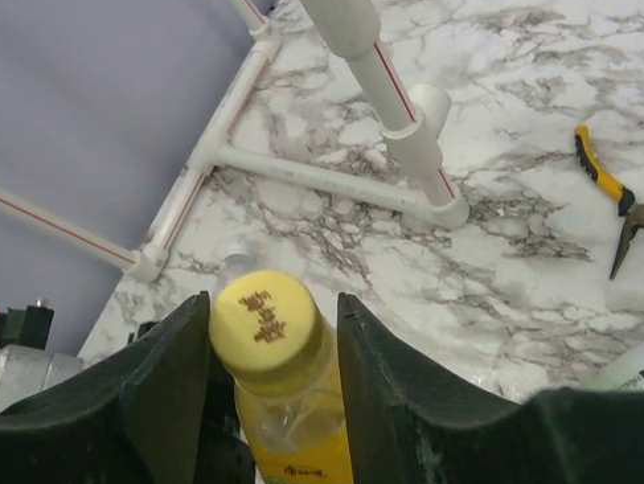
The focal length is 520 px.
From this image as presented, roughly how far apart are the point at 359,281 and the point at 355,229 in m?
0.062

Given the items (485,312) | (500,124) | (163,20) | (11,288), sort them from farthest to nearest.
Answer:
(163,20) > (11,288) > (500,124) > (485,312)

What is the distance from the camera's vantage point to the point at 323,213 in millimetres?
611

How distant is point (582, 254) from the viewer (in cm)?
46.0

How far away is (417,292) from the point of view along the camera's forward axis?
51.8 cm

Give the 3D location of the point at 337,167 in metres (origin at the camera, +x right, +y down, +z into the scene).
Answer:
(0.019, -0.090, 0.628)

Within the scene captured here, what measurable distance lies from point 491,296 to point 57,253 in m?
0.558

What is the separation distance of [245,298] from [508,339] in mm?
376

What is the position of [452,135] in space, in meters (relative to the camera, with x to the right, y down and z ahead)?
(0.141, -0.116, 0.570)

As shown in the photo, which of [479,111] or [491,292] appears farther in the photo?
[479,111]

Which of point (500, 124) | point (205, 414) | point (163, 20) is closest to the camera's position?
point (205, 414)

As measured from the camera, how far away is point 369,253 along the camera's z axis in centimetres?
56.0

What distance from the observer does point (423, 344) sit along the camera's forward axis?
0.493m

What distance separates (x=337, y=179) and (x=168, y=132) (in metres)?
0.332

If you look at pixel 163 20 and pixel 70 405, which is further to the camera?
pixel 163 20

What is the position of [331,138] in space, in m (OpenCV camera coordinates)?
(0.011, -0.130, 0.651)

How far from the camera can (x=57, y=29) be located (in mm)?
609

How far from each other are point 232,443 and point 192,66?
679mm

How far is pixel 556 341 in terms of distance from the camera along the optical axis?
17.43 inches

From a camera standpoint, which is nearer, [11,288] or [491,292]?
[491,292]

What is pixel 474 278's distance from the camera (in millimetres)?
497

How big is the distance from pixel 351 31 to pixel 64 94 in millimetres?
491

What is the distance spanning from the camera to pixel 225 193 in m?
0.703
